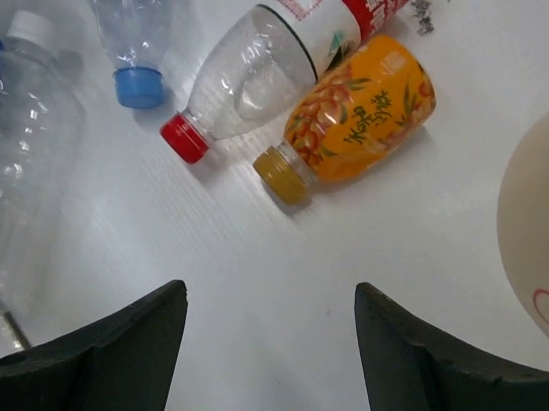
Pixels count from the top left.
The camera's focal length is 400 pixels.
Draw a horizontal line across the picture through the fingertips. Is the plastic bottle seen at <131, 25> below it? No.
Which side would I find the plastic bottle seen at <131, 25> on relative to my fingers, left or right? Left for the plastic bottle seen at <131, 25>.
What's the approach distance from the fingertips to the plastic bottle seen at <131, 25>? The plastic bottle seen at <131, 25> is 21.7 centimeters ahead.
